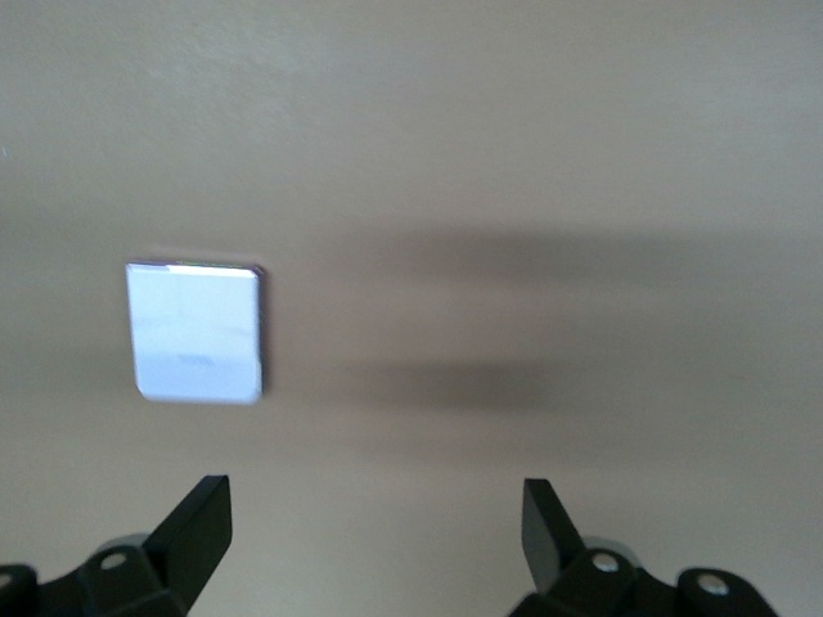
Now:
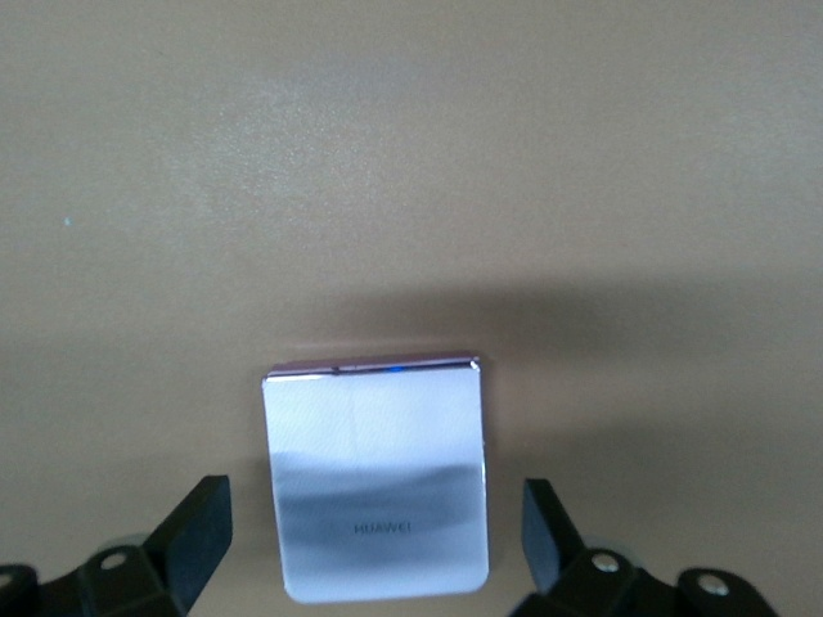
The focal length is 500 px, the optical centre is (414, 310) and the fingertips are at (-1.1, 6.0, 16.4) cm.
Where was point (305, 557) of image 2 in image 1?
[156, 375]
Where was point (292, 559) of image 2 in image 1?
[146, 378]
